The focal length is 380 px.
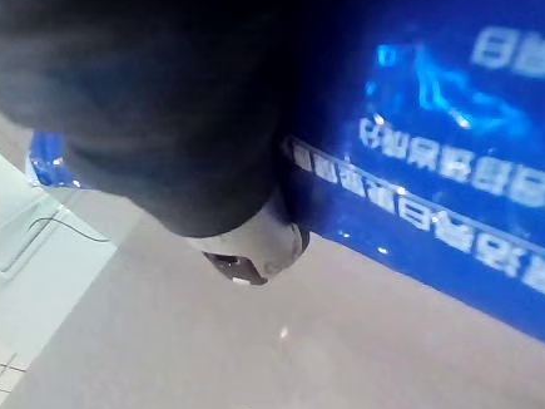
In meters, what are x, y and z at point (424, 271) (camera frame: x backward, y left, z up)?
(-0.077, -0.031, -0.014)

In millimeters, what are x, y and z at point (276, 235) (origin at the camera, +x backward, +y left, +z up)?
(-91, -1, -7)

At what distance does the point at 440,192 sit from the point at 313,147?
0.086ft

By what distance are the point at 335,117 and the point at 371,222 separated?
0.023 meters

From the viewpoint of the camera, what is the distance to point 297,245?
0.334ft

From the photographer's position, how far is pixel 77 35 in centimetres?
4.7

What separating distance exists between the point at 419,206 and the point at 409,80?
0.074 ft

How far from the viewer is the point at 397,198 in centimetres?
7.1

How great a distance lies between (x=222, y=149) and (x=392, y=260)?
0.044 meters

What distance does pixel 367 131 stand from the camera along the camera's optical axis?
0.223ft

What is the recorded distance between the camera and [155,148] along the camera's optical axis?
0.205 feet

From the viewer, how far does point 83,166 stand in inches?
2.73

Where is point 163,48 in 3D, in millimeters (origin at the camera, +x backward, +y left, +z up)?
(-50, 14, 20)

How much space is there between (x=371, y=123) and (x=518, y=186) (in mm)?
25

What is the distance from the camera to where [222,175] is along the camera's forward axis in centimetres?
7.0

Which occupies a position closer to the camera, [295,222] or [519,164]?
[519,164]

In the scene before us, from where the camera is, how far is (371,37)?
0.061 meters

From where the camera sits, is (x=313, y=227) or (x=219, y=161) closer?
(x=219, y=161)

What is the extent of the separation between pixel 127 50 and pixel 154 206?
33 millimetres

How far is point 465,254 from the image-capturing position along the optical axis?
0.068m
